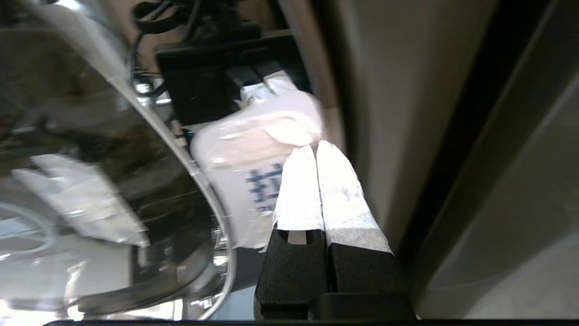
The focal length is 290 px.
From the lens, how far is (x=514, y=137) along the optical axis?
0.540ft

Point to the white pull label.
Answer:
(244, 181)

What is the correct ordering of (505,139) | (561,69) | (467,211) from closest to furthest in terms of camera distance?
(561,69) → (505,139) → (467,211)

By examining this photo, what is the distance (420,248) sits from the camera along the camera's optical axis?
28.3cm

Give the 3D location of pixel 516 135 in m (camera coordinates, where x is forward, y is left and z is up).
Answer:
(0.163, -0.128, 0.017)

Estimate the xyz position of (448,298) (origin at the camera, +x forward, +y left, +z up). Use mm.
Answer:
(308, -169, -141)

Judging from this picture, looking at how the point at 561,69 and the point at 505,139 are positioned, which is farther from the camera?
the point at 505,139

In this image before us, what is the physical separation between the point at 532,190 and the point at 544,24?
3.92 inches

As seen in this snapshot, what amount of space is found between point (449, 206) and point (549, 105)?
108mm

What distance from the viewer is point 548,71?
0.449 ft

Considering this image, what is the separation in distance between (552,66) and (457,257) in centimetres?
18.3

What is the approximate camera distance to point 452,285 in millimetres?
296

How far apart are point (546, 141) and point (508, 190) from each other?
44 mm

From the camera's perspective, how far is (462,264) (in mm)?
265

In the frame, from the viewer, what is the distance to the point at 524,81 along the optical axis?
14.6cm

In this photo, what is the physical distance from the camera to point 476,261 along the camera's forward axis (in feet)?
0.830

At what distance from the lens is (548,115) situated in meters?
0.146

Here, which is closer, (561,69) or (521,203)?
(561,69)
